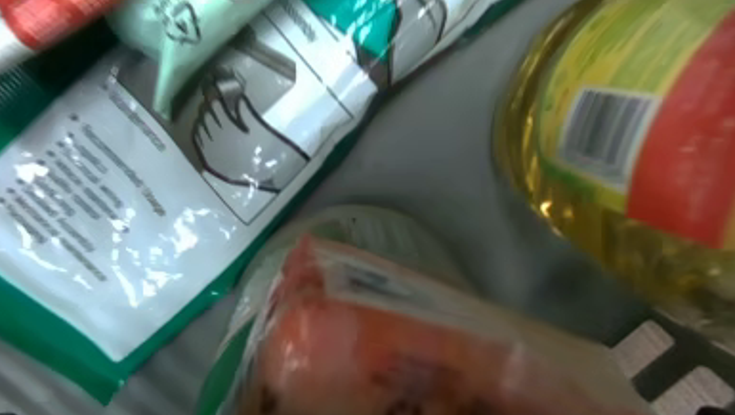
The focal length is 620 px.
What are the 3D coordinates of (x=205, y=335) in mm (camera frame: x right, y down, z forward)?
(-47, 37, 179)

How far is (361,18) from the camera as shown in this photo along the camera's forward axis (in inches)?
5.77

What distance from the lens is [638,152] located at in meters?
0.100

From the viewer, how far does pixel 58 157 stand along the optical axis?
155mm

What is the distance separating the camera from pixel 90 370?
6.80 inches

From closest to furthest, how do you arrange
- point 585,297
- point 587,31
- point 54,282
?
point 587,31 < point 54,282 < point 585,297

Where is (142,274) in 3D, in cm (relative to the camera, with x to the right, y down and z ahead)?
(-6.0, 1.8, 16.3)

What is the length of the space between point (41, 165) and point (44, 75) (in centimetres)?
2.2

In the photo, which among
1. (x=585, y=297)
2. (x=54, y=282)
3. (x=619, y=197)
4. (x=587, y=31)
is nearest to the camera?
(x=619, y=197)

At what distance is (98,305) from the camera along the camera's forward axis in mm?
165

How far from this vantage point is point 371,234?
156mm

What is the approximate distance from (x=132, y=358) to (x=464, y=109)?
4.56 inches

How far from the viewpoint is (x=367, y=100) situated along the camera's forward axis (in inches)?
5.97

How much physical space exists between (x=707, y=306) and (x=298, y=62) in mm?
102

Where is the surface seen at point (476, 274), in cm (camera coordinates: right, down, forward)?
(3.2, 2.0, 18.4)

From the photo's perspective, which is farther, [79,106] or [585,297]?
[585,297]

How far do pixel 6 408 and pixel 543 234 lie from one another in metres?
0.169

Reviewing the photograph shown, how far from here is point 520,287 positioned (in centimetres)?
18.6

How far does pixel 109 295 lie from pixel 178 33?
0.076m

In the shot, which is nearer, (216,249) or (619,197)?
(619,197)

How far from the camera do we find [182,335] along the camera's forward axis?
0.178 meters

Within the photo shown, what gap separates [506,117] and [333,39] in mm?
50

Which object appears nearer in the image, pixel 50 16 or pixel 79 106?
pixel 50 16
